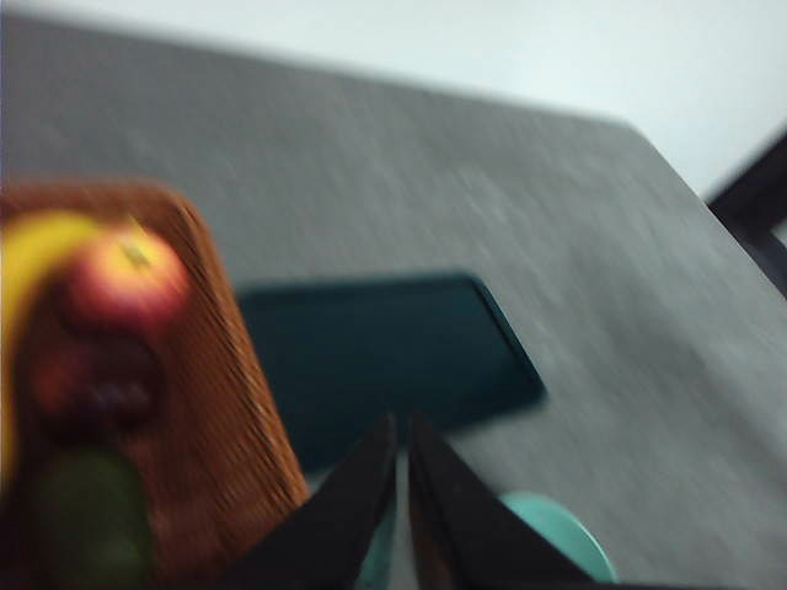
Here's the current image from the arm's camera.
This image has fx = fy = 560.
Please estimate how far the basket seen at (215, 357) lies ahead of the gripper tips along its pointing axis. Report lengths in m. About 0.223 meters along the axis.
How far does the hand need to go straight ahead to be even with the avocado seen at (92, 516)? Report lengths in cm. Roughly 10.9 centimeters.
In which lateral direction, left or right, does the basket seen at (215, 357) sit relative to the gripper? I'm going with left.
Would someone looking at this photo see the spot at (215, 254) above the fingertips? Yes.
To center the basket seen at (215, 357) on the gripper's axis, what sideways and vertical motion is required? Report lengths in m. Go 0.123 meters to the left and 0.095 meters down.
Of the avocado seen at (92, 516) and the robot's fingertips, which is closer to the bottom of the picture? The avocado seen at (92, 516) is nearer the bottom of the picture than the robot's fingertips.
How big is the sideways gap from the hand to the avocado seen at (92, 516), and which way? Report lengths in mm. 149 millimeters to the left, roughly.
